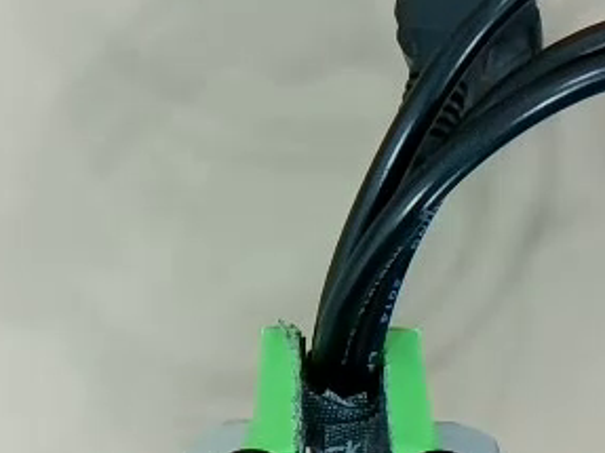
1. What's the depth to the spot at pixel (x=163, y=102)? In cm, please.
around 24.0 centimetres
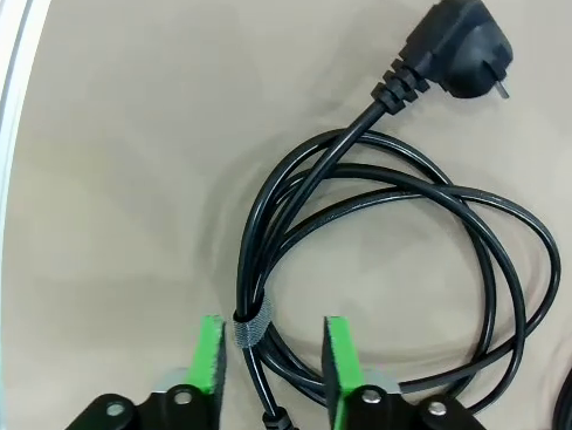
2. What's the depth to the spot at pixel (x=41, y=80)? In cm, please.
around 15.9 centimetres
